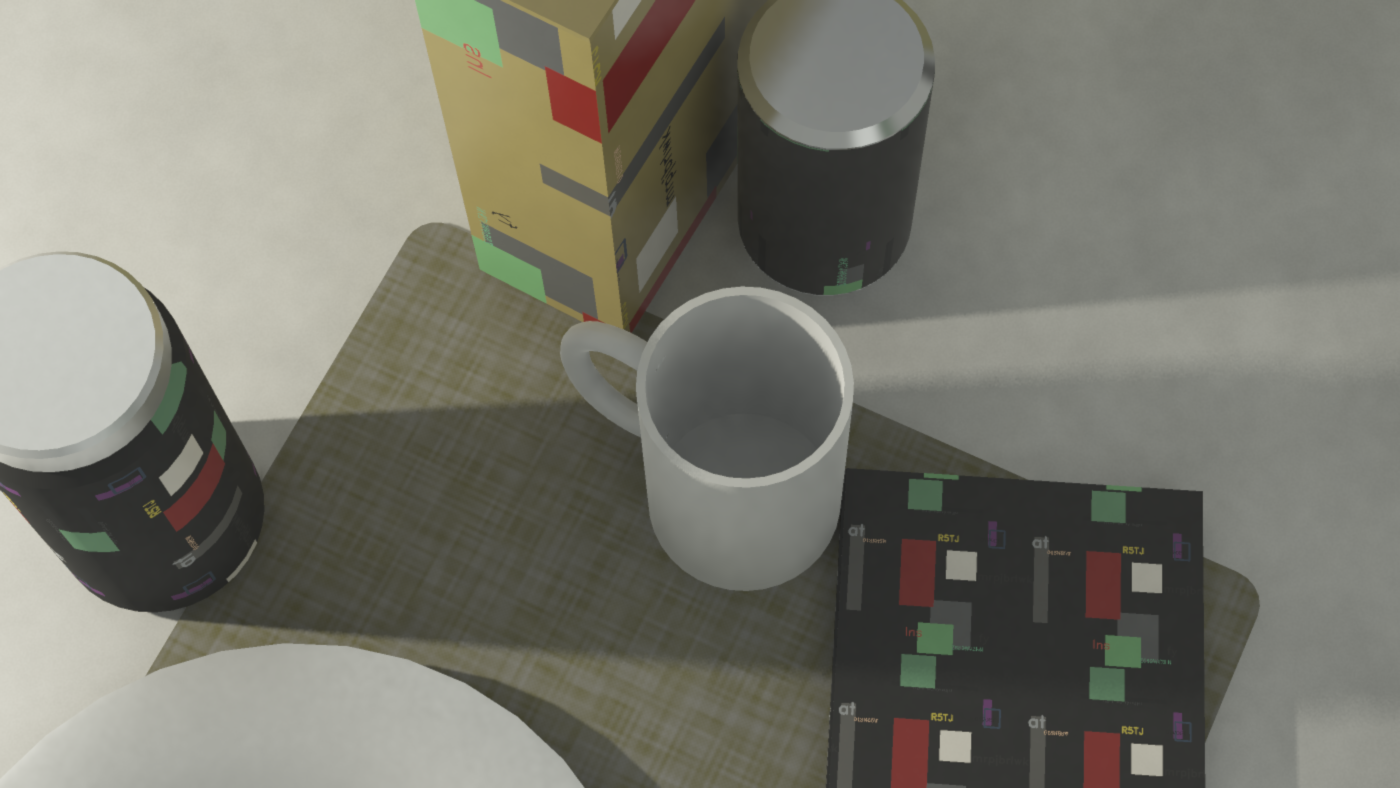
Prompt: What's the depth of the can near (830, 139) in this frame? Report lengths in cm. Answer in JSON.
Response: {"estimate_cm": 75.2}

Prompt: What depth does the camera see the mug near (732, 419) at? Report lengths in cm. Answer in JSON.
Response: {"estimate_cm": 83.8}

Prompt: Is the jar near (118, 437) located more distant from the camera compared to the point at (605, 503)? Answer in JSON.
Response: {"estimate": false}

Prompt: the depth at the point at (912, 141)? Report lengths in cm. Answer in JSON.
Response: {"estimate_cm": 77.4}

Prompt: How far into the scene is the point at (679, 462), counting from the camera? Report lengths in cm. Answer in JSON.
Response: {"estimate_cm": 72.3}

Prompt: What's the z-distance of the point at (958, 660) from the camera? Report lengths in cm. Answer in JSON.
Response: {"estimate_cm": 79.6}

Prompt: Can you tell how far the point at (730, 90) is from the camera? Report lengths in cm. Answer in JSON.
Response: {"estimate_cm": 82.2}

